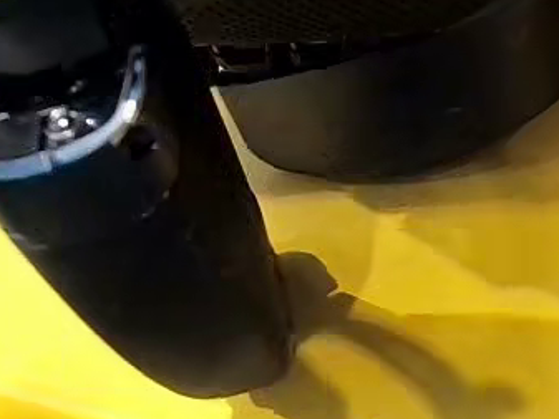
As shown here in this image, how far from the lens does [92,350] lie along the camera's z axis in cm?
12.5

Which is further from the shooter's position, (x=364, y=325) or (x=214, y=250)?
(x=364, y=325)

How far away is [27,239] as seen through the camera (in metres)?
0.062

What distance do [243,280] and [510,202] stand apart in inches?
3.10

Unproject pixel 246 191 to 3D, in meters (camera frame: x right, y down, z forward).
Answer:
(-0.005, -0.003, 0.077)

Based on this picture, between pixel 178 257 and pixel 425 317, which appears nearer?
pixel 178 257

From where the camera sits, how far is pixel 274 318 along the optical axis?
86 millimetres

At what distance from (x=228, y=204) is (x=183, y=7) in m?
0.026

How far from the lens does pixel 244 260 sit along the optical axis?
75 millimetres

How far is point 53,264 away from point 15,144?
0.052 ft

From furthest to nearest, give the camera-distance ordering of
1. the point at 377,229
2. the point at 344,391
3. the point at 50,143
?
the point at 377,229, the point at 344,391, the point at 50,143

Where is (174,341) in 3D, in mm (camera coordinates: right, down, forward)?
(-16, 20, 74)

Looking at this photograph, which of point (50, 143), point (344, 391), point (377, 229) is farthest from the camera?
point (377, 229)

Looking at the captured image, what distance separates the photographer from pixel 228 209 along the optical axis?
71 mm

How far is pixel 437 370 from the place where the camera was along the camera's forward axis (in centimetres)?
9.2

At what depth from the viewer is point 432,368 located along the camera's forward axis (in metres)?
0.092

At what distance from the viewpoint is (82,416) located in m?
0.109

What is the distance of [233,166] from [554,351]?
0.064 m

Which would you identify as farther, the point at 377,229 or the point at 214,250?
the point at 377,229

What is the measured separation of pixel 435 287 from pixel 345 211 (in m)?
0.040

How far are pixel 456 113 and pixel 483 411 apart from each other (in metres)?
0.077

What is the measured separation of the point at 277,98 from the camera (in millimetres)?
143

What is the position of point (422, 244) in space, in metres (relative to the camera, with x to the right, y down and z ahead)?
(0.035, 0.008, 0.122)
